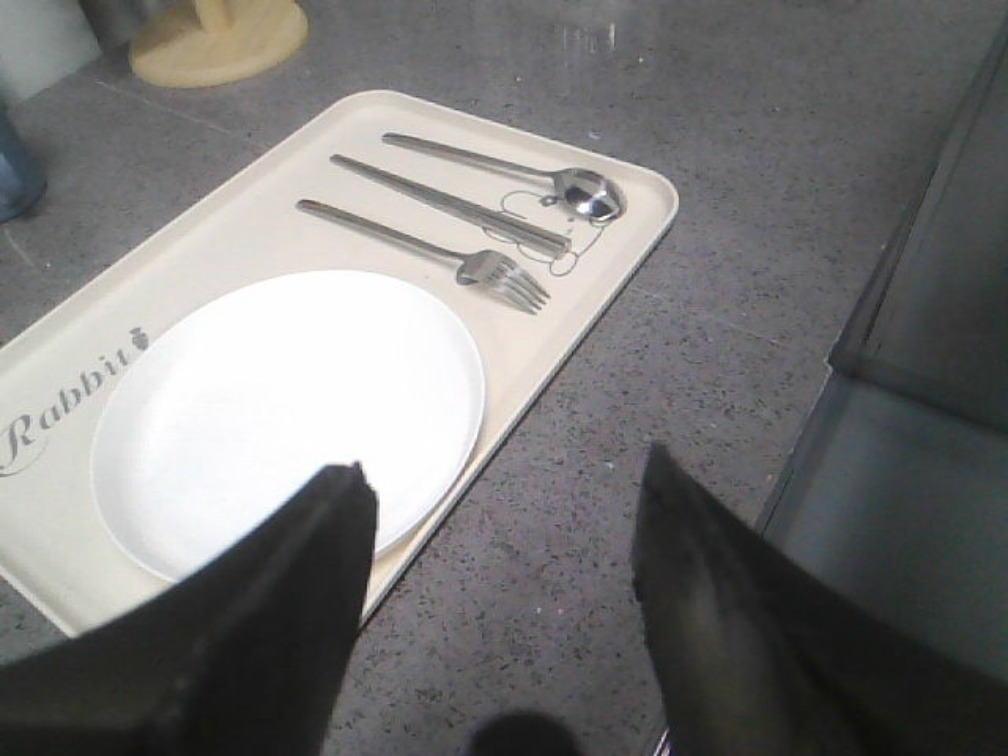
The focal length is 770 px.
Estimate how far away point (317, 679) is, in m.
0.10
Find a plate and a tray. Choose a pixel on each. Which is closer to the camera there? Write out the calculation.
Plate: at (300, 374), depth ≈ 39.9 cm
Tray: at (243, 235), depth ≈ 48.4 cm
Compare the depths: 39.9 < 48.4
Closer: plate
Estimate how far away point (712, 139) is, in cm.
51.1
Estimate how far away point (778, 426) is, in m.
0.36
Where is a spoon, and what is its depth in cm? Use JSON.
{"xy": [586, 192], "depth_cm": 47.5}
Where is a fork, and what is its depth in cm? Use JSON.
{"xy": [492, 268], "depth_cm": 43.6}
